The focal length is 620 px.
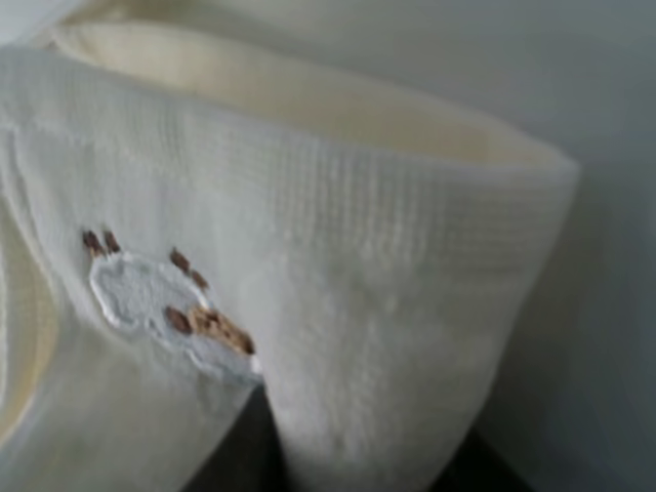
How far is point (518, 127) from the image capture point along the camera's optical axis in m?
0.099

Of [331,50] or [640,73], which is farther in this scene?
[331,50]

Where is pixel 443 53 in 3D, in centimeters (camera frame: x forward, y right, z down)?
(10.4, 1.9, -3.3)

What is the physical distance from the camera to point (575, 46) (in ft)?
0.297

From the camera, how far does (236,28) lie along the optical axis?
0.133 meters

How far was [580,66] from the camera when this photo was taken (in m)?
0.091

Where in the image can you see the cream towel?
(308, 256)

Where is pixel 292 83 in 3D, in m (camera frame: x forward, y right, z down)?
(0.123, -0.007, -0.033)

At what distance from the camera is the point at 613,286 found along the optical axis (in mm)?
95

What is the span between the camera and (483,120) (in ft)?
0.335

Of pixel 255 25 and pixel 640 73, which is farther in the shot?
pixel 255 25

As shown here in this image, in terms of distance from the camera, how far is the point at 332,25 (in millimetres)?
117

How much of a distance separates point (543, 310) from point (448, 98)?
0.039 meters

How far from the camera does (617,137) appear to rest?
89 mm
